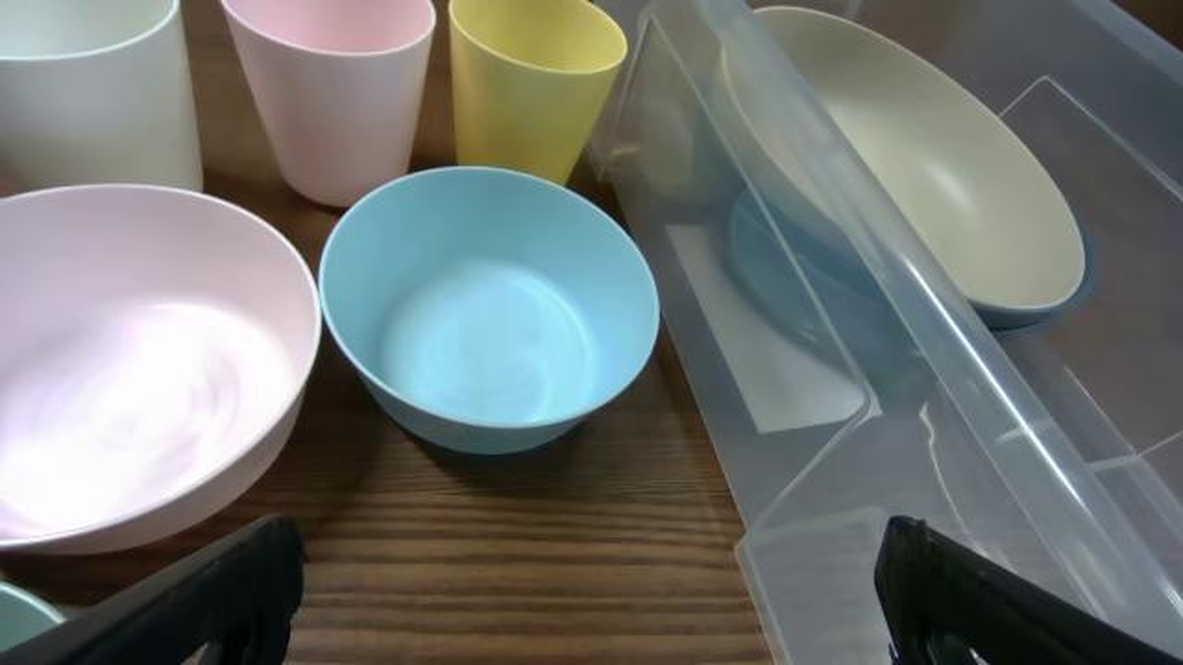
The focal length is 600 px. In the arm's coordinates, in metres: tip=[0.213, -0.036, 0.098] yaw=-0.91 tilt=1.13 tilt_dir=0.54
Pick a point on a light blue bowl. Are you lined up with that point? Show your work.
Light blue bowl: pixel (490, 292)
Spot straight below the gripper: (494, 662)
Error right in the picture ≈ -0.017 m
Error up in the picture ≈ 0.145 m
Picture right, in the arm's axes = (cos(yaw), sin(yaw)) = (cos(-0.91), sin(-0.91)) = (0.614, -0.790)
Picture up, in the arm's axes = (-sin(yaw), cos(yaw)) = (0.790, 0.614)
Move = error right × picture right + error up × picture up = -0.017 × (0.614, -0.790) + 0.145 × (0.790, 0.614) = (0.104, 0.102) m
Target = tip + move = (0.213, -0.036) + (0.104, 0.102) = (0.317, 0.066) m
Length of the move = √(0.104² + 0.102²) = 0.146 m
Lined up (within 0.02 m)? 0.146 ≥ 0.02, so no
